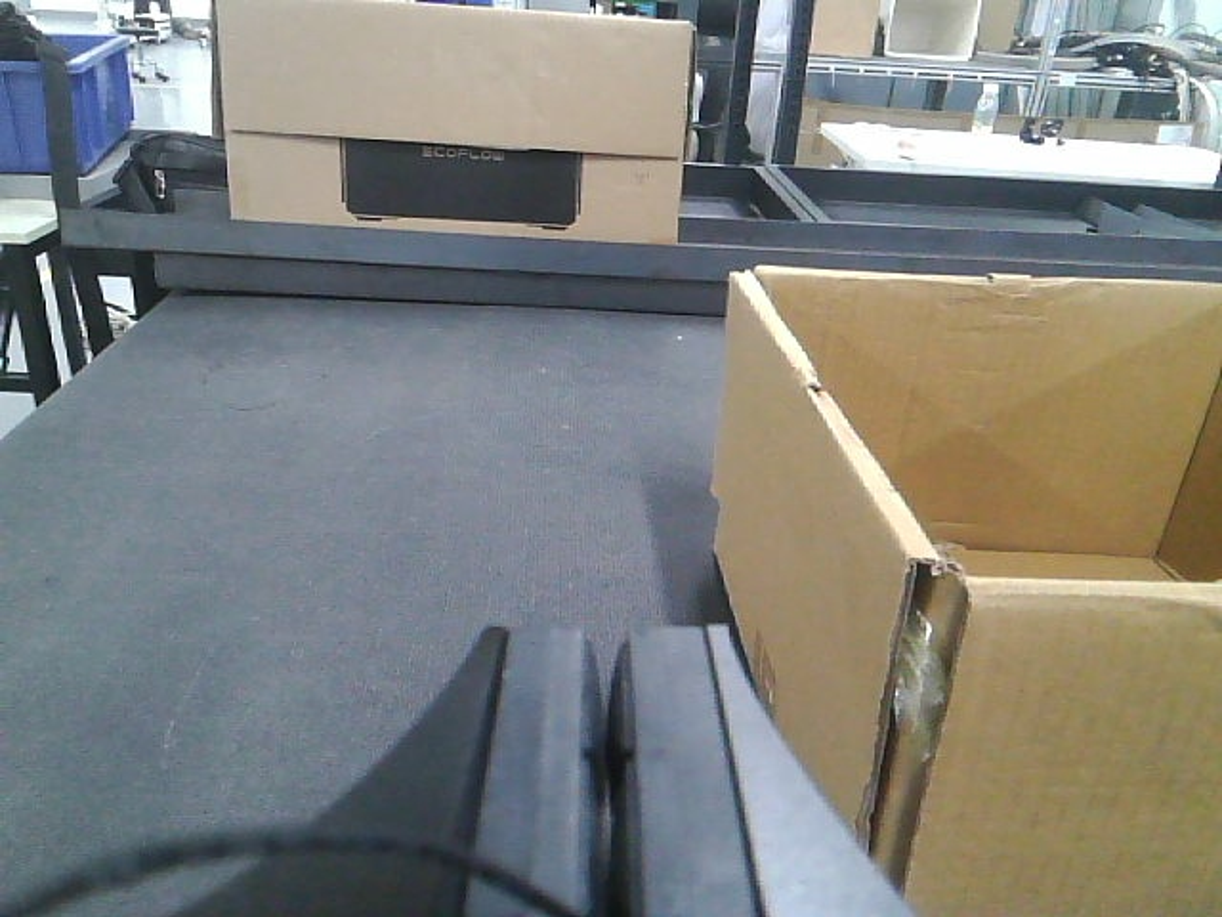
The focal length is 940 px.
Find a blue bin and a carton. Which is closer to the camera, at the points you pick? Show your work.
Blue bin: at (100, 75), depth ≈ 143.6 cm
Carton: at (392, 115), depth ≈ 91.5 cm
Comparison: 91.5 < 143.6
Closer: carton
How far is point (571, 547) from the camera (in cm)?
59.7
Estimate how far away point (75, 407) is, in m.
0.74
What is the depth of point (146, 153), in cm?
129.6
